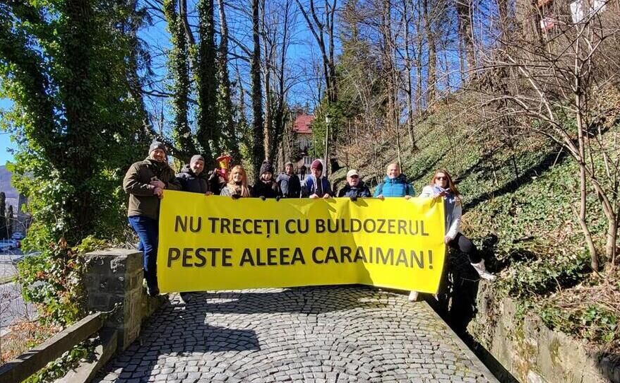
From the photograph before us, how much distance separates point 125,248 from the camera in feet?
16.2

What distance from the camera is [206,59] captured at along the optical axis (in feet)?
52.4

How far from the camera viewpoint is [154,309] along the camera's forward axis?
506 centimetres

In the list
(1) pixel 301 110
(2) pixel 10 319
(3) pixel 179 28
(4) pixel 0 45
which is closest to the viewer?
(4) pixel 0 45

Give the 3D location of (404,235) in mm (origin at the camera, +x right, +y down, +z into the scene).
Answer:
(1376, 639, 5858)

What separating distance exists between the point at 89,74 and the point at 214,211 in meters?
4.13

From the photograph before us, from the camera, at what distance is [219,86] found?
18.0 m

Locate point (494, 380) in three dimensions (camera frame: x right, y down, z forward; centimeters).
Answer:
(167, 171, 366)

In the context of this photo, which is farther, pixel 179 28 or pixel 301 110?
pixel 301 110

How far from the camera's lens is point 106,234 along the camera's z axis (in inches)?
303

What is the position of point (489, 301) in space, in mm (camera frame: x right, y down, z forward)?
(2190, 1338, 4928)

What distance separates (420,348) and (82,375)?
10.7 ft

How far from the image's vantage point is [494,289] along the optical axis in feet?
15.9

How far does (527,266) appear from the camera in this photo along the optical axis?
4935 mm

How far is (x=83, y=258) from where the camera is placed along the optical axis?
13.4 feet

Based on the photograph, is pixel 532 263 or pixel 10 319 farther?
pixel 10 319

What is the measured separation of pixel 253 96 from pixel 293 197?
1322 centimetres

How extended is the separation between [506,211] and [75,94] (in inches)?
323

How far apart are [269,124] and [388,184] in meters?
16.8

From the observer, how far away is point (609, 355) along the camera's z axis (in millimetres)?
3228

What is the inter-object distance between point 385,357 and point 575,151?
292 centimetres

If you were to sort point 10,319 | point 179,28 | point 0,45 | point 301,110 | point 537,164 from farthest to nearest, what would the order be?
point 301,110 > point 179,28 > point 10,319 > point 537,164 > point 0,45

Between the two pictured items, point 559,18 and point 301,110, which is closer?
point 559,18
